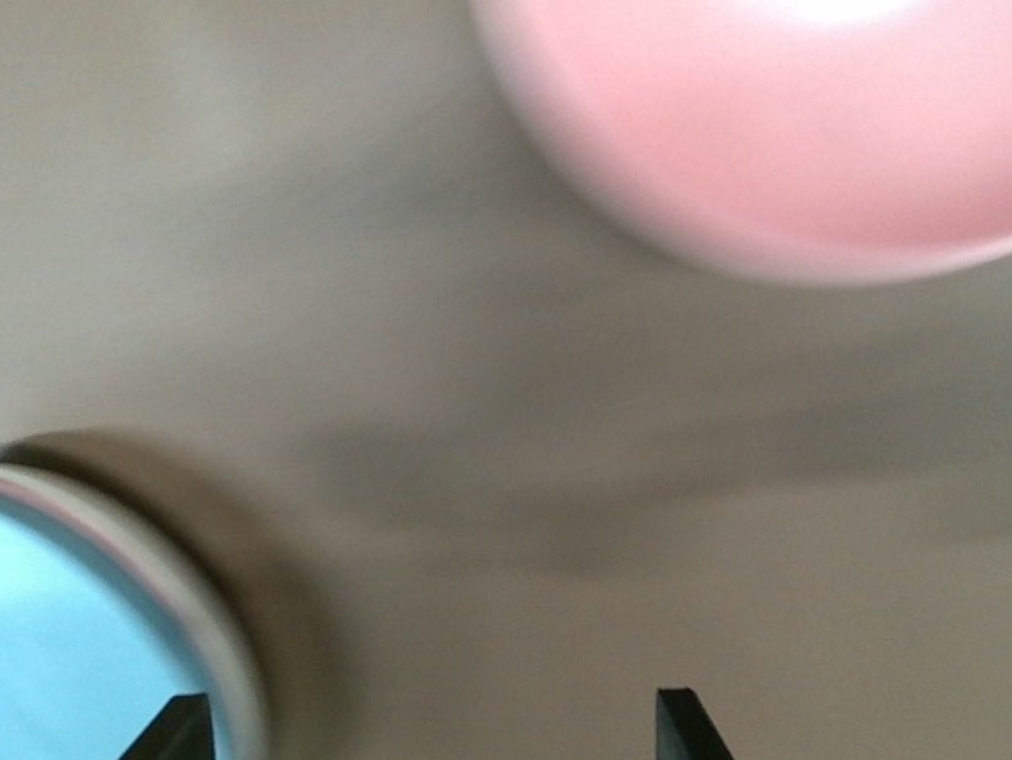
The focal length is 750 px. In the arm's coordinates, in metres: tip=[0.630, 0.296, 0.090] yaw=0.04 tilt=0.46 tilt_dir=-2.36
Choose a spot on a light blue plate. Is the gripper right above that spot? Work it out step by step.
Light blue plate: pixel (20, 657)
Where the gripper would land: (550, 499)
Offset right in the picture ≈ -0.229 m
Offset up in the picture ≈ -0.102 m
Picture right, in the arm's axes = (cos(yaw), sin(yaw)) = (cos(0.04), sin(0.04)) = (0.999, 0.040)
Picture up, in the arm's axes = (-sin(yaw), cos(yaw)) = (-0.040, 0.999)
Move = offset right × picture right + offset up × picture up = -0.229 × (0.999, 0.040) + (-0.102) × (-0.040, 0.999) = (-0.225, -0.111) m
Goal = tip + move = (0.630, 0.296) + (-0.225, -0.111) = (0.405, 0.185) m
Distance to move = √((-0.225)² + (-0.111)²) = 0.251 m
Lined up (within 0.02 m)? 0.251 ≥ 0.02, so no
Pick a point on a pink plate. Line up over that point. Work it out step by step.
Pink plate: pixel (818, 121)
Where the gripper would land: (550, 499)
Offset right in the picture ≈ 0.063 m
Offset up in the picture ≈ 0.116 m
Picture right, in the arm's axes = (cos(yaw), sin(yaw)) = (cos(0.04), sin(0.04)) = (0.999, 0.040)
Picture up, in the arm's axes = (-sin(yaw), cos(yaw)) = (-0.040, 0.999)
Move = offset right × picture right + offset up × picture up = 0.063 × (0.999, 0.040) + 0.116 × (-0.040, 0.999) = (0.058, 0.118) m
Goal = tip + move = (0.630, 0.296) + (0.058, 0.118) = (0.688, 0.414) m
Distance to move = √(0.058² + 0.118²) = 0.131 m
Lined up already (within 0.02 m)? 0.131 ≥ 0.02, so no
